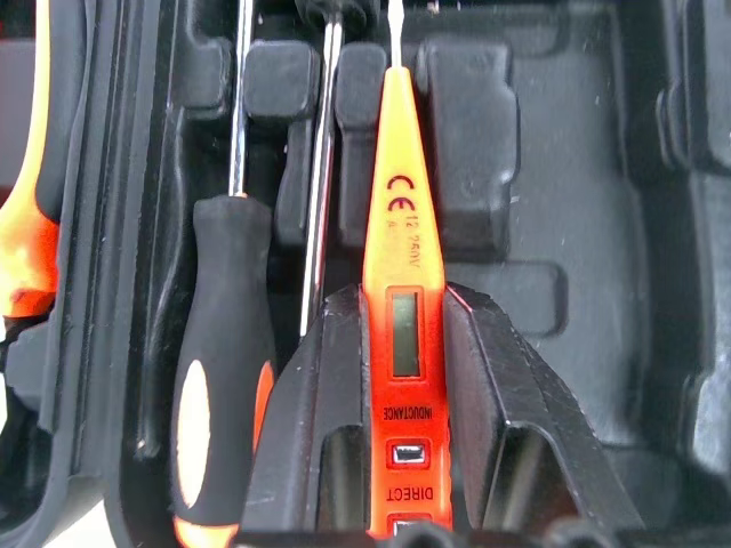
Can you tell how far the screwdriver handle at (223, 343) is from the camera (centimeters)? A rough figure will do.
~10 centimeters
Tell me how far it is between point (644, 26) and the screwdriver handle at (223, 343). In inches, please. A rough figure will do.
~5 inches
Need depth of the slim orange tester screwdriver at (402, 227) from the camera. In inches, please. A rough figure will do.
~4 inches
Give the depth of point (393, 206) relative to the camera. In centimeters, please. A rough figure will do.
~9 centimeters
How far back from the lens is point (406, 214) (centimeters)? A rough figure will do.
~9 centimeters
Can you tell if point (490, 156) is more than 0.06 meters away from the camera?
yes
